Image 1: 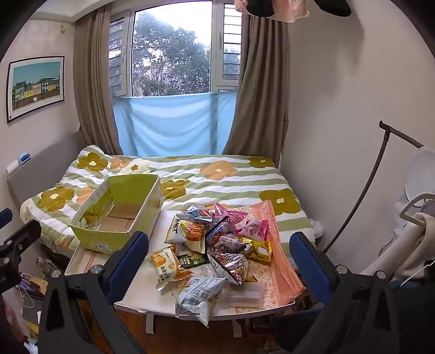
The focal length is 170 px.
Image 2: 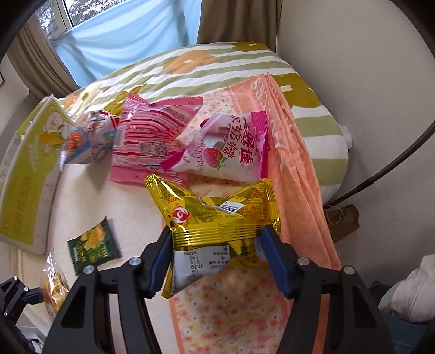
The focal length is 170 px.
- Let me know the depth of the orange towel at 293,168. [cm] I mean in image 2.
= 13.1
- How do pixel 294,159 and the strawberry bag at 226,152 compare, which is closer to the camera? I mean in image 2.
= pixel 294,159
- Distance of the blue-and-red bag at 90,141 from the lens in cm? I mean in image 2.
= 16.8
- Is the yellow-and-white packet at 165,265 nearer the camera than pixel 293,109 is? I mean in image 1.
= yes
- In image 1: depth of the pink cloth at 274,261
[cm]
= 42.1
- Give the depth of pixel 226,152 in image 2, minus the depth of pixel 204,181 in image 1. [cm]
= -98.4
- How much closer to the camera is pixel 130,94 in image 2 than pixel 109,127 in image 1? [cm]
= 119.9
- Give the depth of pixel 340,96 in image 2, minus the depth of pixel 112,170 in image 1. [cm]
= -72.7
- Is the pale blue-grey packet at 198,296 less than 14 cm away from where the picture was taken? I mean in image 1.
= no
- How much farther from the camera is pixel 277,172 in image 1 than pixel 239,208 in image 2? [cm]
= 113.6
